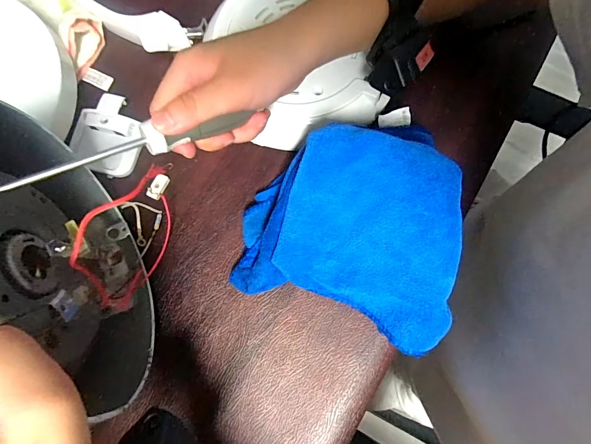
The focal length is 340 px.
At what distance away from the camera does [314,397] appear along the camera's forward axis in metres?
0.298

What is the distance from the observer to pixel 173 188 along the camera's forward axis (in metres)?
0.338

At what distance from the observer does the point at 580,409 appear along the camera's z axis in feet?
0.561

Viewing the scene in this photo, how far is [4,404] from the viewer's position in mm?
123

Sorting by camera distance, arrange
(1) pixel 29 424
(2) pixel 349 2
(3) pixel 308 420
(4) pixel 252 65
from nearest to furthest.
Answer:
(1) pixel 29 424
(4) pixel 252 65
(2) pixel 349 2
(3) pixel 308 420

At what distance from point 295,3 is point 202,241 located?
0.254m

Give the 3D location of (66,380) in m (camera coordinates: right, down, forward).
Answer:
(-0.095, 0.066, 0.141)

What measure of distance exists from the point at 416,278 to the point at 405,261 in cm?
1.4

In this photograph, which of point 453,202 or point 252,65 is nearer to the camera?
point 252,65

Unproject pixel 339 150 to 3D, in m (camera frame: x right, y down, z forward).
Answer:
(0.034, -0.055, 0.261)

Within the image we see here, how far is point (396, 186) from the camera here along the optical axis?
0.249 metres

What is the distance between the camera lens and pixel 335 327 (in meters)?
0.308

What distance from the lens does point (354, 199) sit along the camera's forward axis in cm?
26.3

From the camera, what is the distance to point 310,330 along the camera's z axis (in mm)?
309

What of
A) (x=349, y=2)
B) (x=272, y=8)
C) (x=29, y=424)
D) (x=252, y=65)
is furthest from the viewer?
(x=272, y=8)

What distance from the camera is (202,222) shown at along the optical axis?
13.12 inches

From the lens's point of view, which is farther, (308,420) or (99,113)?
(99,113)

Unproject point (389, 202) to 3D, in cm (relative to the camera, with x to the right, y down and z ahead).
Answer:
(6.9, -1.5, 25.1)

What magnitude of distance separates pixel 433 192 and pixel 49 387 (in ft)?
0.780

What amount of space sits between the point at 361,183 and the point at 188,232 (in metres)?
0.174

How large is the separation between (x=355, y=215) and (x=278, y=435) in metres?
0.200

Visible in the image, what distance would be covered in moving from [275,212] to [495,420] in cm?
20.7

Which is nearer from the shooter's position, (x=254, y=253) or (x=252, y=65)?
(x=252, y=65)
